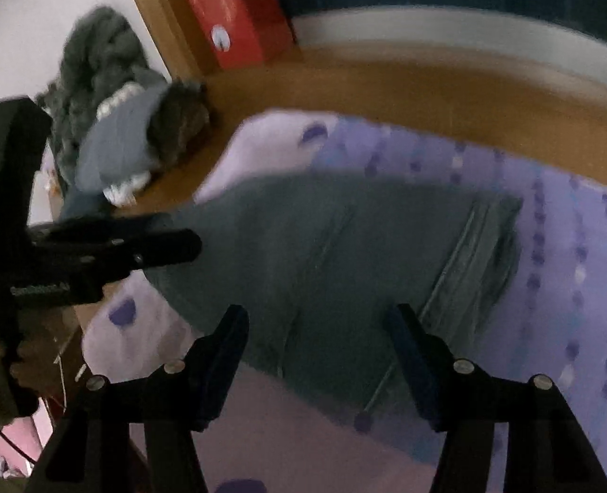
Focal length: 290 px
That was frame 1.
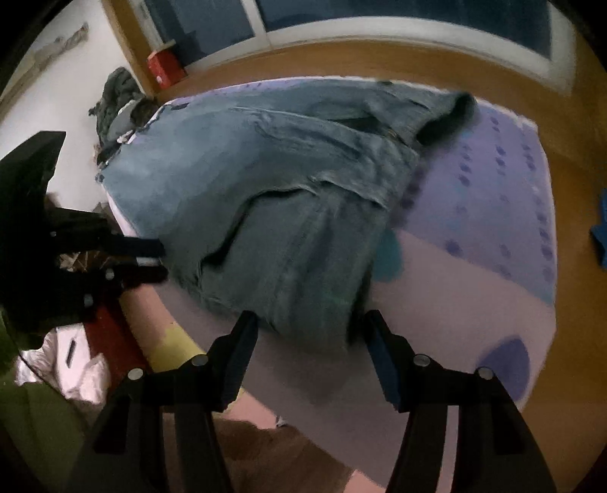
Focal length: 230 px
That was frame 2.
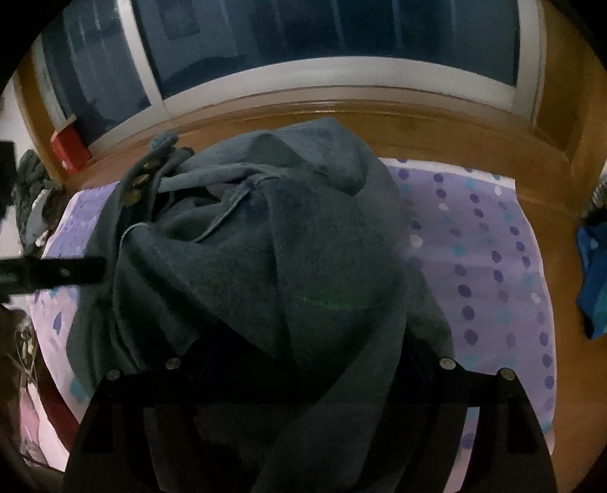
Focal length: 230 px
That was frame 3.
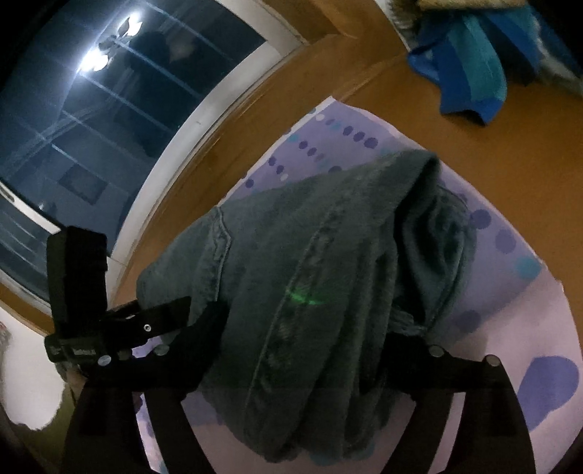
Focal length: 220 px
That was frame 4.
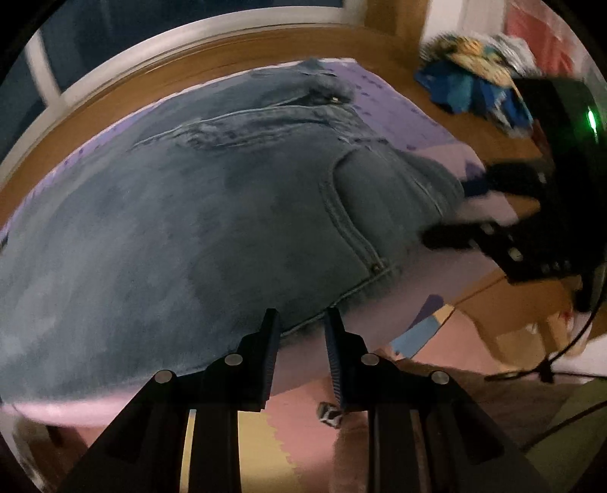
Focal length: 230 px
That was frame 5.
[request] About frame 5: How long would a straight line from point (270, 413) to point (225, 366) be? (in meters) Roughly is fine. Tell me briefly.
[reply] I get 0.94 m.
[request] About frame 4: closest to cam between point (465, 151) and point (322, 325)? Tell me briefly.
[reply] Point (322, 325) is in front.
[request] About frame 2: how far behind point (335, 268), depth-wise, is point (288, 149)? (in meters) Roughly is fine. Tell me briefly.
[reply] Estimated 0.08 m.
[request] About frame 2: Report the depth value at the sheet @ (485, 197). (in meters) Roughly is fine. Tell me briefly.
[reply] Roughly 0.15 m.
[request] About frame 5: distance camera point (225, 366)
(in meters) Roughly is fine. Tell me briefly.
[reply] Roughly 0.07 m from the viewpoint.
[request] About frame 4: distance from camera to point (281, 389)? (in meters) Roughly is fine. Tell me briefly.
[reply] 0.07 m or so.
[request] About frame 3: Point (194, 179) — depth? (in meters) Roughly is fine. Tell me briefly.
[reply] Estimated at 0.13 m.
